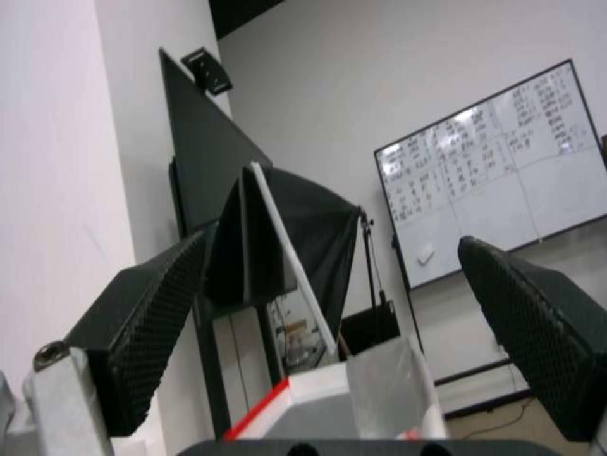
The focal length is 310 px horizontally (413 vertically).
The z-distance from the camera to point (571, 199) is 7 ft.
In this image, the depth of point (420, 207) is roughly 8 ft.
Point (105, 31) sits 3 ft from the camera.
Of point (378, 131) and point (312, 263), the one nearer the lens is point (312, 263).
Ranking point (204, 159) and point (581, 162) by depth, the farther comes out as point (581, 162).
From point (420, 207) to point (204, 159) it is 6 ft.
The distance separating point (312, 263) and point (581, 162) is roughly 7 ft.
